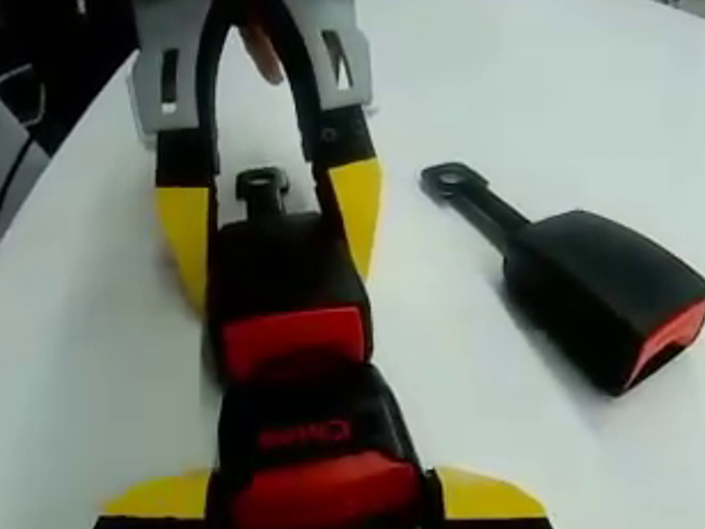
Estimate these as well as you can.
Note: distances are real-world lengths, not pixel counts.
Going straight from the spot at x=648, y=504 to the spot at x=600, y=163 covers 22.6 centimeters.
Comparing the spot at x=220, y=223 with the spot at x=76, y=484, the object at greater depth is the spot at x=220, y=223.
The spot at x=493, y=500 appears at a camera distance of 9.2 centimeters.
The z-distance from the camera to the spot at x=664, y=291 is 14.0 centimeters.
